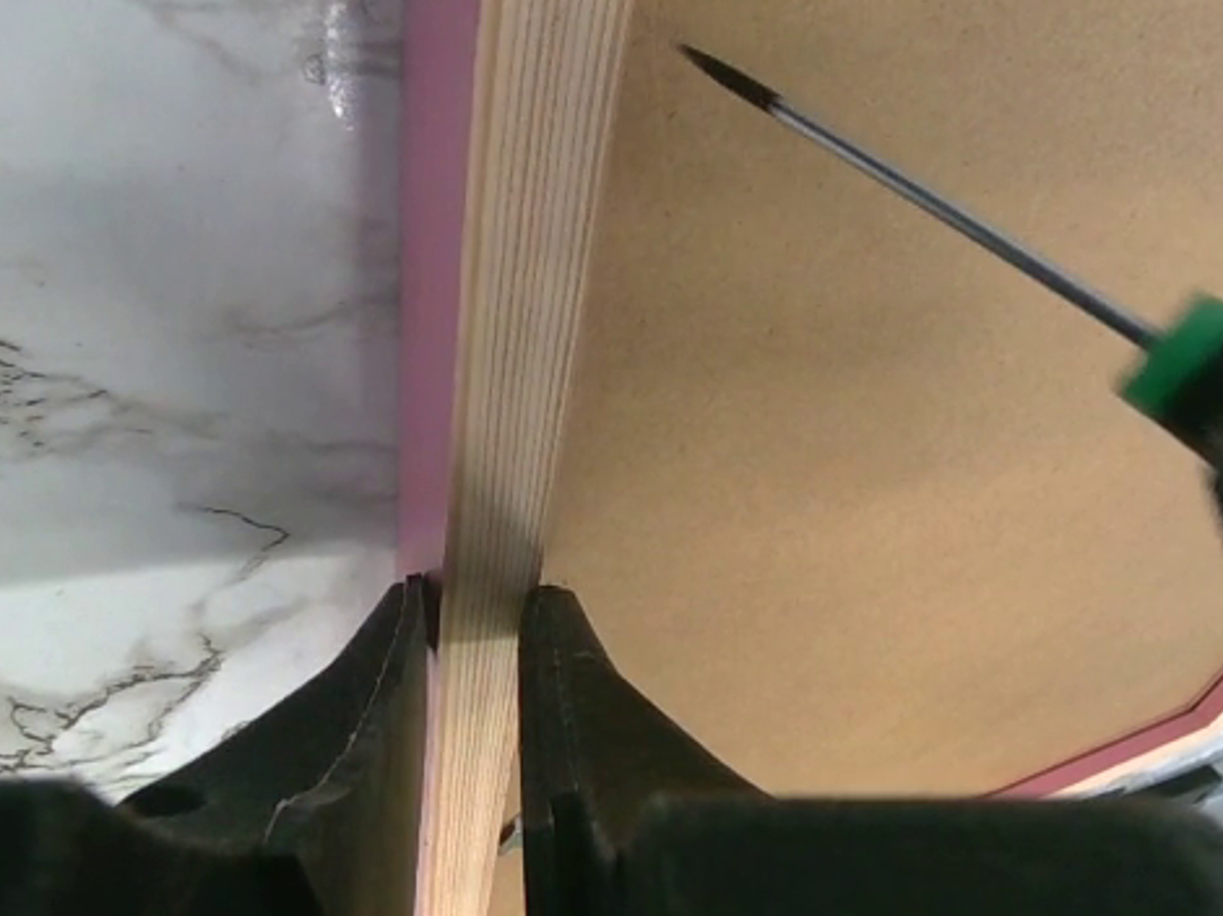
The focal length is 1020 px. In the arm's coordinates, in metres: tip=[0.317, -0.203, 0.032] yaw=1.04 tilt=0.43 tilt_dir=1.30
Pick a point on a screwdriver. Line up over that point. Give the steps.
Screwdriver: pixel (1219, 365)
Going straight down, the gripper lands at: (486, 611)
Gap right in the image ≈ 0.040 m
Gap up in the image ≈ 0.071 m
Image right, in the arm's axes = (cos(yaw), sin(yaw)) = (cos(1.04), sin(1.04)) = (0.506, 0.862)
Image up, in the arm's axes = (-sin(yaw), cos(yaw)) = (-0.862, 0.506)
Move = gap right · image right + gap up · image up = 0.040 · (0.506, 0.862) + 0.071 · (-0.862, 0.506) = (-0.041, 0.070) m
Target = tip + move = (0.317, -0.203) + (-0.041, 0.070) = (0.276, -0.133) m
Distance to move = √((-0.041)² + 0.070²) = 0.081 m
Lined up to begin with (within 0.02 m)? 0.081 ≥ 0.02, so no
